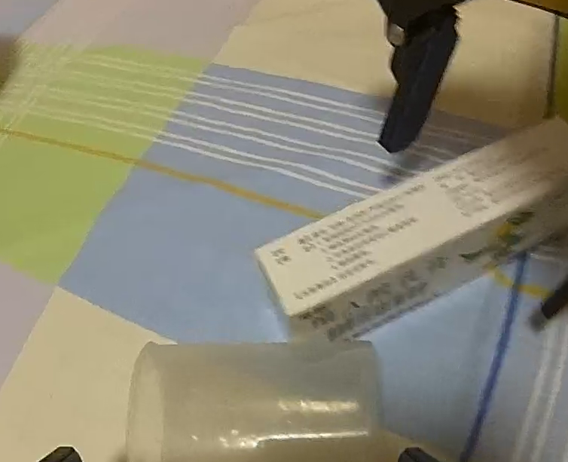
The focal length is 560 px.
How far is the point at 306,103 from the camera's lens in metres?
0.262

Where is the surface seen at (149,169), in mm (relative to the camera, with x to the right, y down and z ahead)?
(-61, -29, 253)

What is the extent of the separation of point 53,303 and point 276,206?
3.99 inches

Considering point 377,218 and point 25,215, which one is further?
point 25,215

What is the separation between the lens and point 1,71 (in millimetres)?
333

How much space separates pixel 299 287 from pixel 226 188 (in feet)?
0.293

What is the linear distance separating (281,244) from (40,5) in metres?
0.334

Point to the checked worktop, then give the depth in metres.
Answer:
(132, 231), 0.233 metres

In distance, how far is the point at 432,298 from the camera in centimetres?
19.3

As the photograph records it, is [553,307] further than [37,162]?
No

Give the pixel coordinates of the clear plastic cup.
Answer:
(253, 427)

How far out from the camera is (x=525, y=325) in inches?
7.27

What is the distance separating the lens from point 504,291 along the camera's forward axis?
194 mm

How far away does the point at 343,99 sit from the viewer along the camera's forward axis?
26.1cm

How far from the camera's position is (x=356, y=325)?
0.597 feet

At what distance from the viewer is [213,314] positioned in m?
0.205

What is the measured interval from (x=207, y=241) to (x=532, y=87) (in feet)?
0.569

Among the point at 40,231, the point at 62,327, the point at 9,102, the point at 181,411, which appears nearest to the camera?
the point at 181,411

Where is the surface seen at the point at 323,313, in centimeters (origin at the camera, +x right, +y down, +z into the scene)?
(1.2, 2.4, 16.3)
